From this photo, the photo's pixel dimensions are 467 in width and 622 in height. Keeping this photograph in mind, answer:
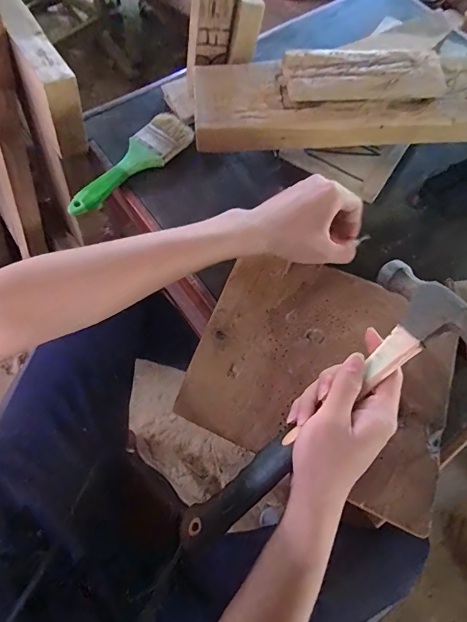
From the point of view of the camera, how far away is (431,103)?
0.474m

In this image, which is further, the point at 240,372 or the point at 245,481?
the point at 240,372

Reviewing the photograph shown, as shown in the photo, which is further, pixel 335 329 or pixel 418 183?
pixel 418 183

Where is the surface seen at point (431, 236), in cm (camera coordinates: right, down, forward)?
(25.1, -9.5, 50.2)

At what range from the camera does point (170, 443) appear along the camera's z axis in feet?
3.429

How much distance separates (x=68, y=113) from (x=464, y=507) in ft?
3.645

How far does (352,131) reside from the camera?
1.582 feet

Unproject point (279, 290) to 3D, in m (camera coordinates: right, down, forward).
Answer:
(0.052, -0.023, 0.444)

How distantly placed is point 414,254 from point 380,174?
11.6 centimetres

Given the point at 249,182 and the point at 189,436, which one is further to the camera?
the point at 189,436

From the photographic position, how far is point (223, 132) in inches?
18.35

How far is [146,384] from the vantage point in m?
1.091

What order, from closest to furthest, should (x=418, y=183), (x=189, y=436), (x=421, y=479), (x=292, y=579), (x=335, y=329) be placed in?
(x=292, y=579), (x=421, y=479), (x=335, y=329), (x=418, y=183), (x=189, y=436)

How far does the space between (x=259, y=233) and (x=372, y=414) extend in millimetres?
194

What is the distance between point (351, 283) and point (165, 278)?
211mm

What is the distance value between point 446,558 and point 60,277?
1056 millimetres

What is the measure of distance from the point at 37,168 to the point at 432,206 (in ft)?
2.015

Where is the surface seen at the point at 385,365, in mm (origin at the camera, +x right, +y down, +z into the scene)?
(130, 47, 340)

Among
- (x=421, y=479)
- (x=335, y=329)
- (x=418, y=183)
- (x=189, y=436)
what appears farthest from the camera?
(x=189, y=436)

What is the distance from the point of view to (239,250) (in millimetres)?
393

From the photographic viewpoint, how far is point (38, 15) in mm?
1569

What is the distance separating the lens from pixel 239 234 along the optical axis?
385mm

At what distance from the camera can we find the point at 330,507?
0.318 metres
